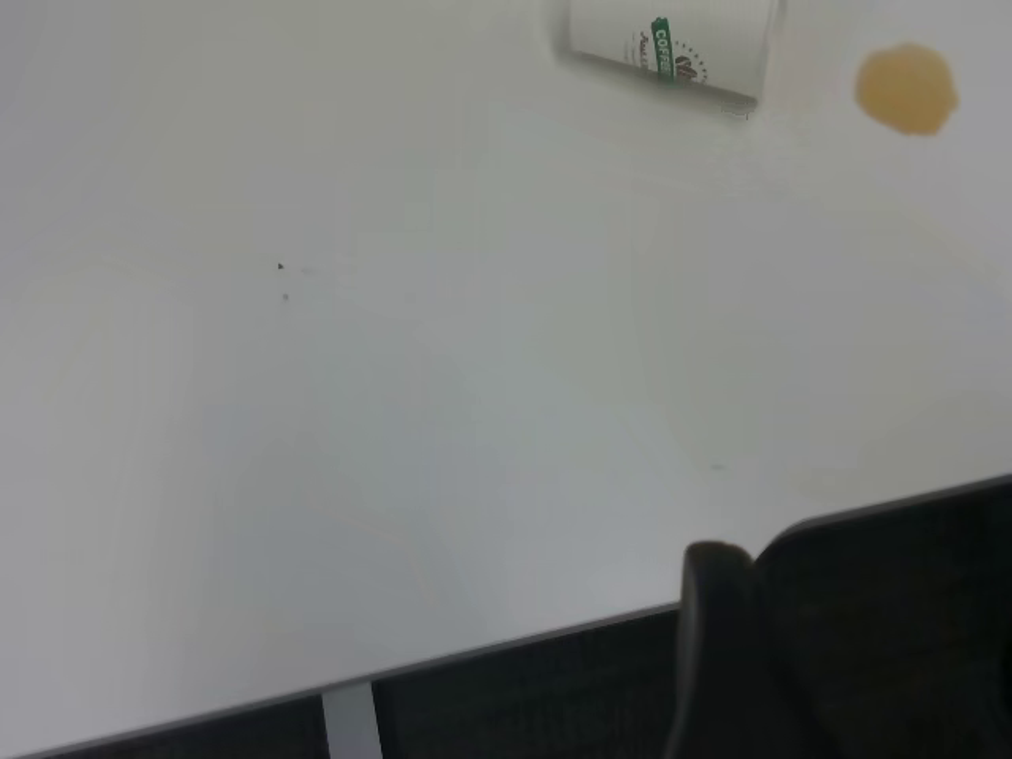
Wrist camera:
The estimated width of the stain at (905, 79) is 6.2 centimeters.
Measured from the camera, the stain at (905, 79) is 61.1 centimeters away.
